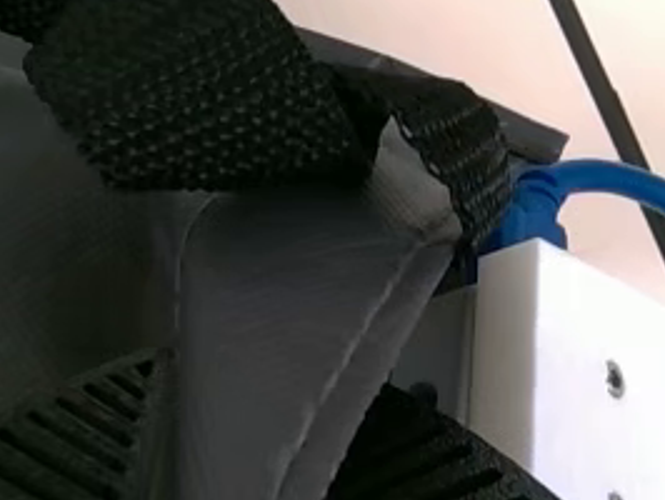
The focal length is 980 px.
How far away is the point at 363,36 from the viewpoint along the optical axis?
481 mm

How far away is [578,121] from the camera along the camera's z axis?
1.734 feet

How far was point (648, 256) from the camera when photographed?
0.512 metres

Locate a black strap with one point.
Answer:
(111,33)

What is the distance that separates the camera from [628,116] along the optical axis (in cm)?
54.8
